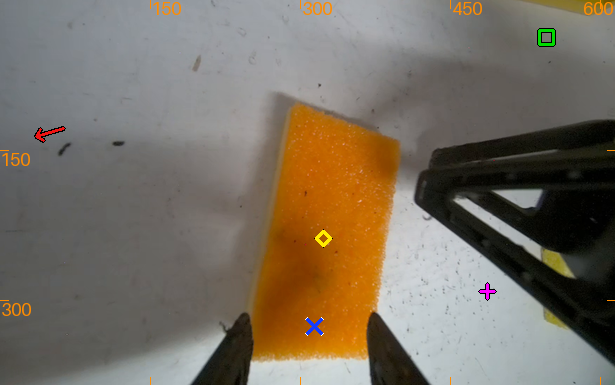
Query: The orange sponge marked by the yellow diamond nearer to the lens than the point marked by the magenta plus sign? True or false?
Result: True.
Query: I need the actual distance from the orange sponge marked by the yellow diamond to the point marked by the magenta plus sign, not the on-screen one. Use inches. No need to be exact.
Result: Measured in 3D, the distance from the orange sponge marked by the yellow diamond to the point marked by the magenta plus sign is 6 in.
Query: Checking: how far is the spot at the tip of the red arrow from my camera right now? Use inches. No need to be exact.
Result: The camera sees the spot at the tip of the red arrow at a depth of 4 in.
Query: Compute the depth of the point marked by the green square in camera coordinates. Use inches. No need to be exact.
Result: The point marked by the green square has a depth from the camera of 9 in.
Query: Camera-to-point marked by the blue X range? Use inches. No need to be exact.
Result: The estimated depth of the point marked by the blue X from the camera is 5 in.
